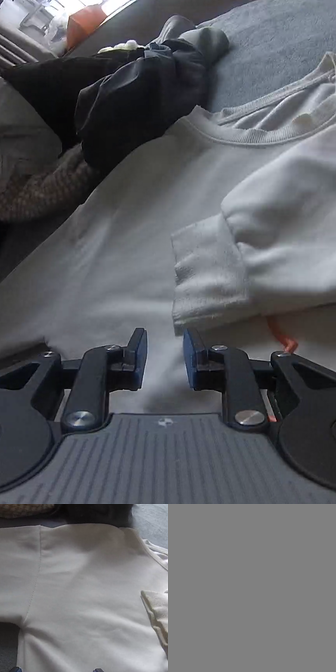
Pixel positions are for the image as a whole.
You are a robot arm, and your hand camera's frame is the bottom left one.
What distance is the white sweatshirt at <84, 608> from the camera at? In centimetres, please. 22.9 centimetres.
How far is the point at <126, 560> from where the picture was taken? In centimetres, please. 31.0 centimetres.
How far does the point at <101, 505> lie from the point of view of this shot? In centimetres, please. 31.7 centimetres.
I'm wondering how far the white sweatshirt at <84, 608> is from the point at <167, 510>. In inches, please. 21.0 inches.
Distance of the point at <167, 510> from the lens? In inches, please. 23.2 inches.
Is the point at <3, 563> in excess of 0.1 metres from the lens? Yes.
